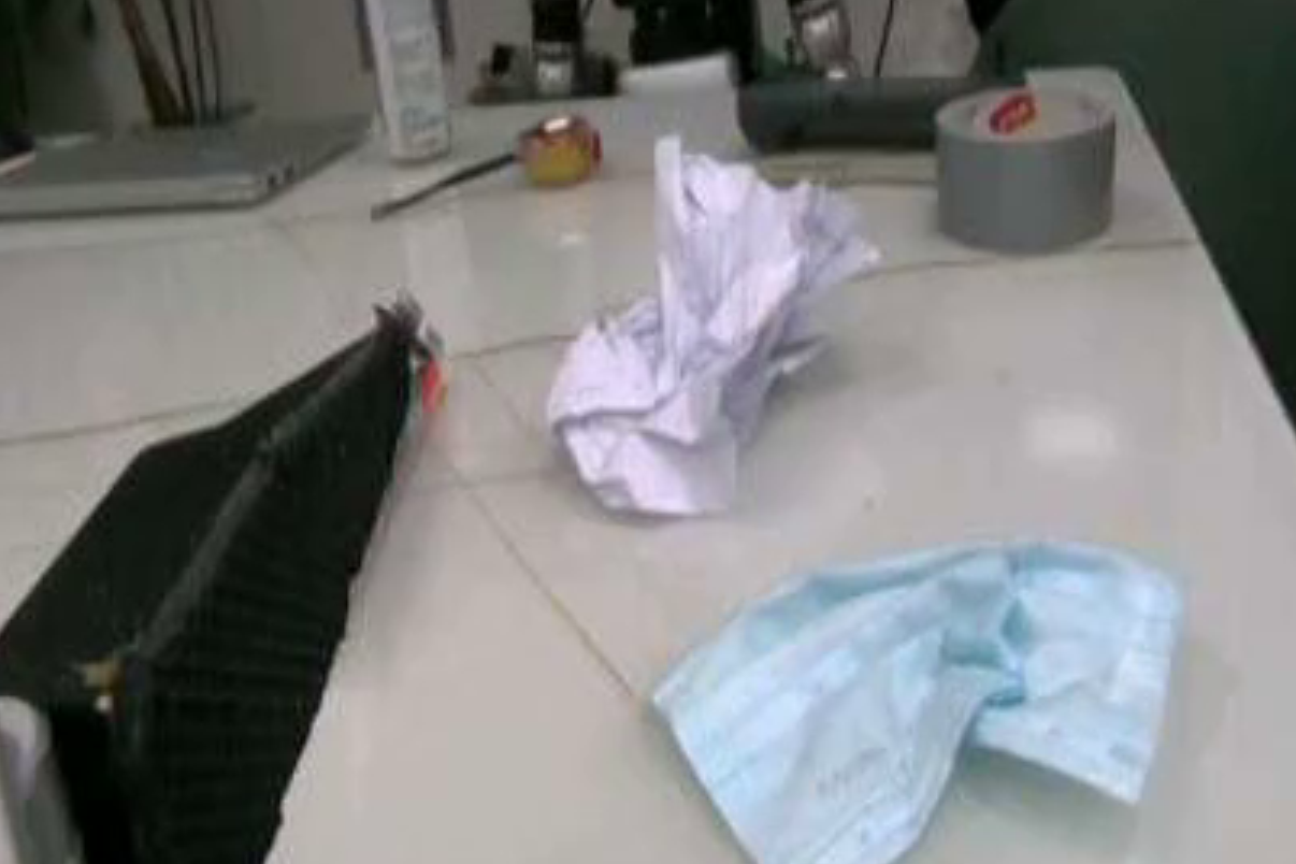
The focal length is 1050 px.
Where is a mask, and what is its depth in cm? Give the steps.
Position in the image: (926, 697)
Opposite edges: (705, 795), (1178, 607)
Size in pixels = sqrt((1178 - 705)^2 + (795 - 607)^2) = 509 px
True size: about 14.0 cm
Depth = focal length * true size / size in pixels = 1050 * 14.0 / 509 = 28.9 cm
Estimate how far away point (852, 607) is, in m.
0.322
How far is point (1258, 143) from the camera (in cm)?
103.9
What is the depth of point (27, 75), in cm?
310.7
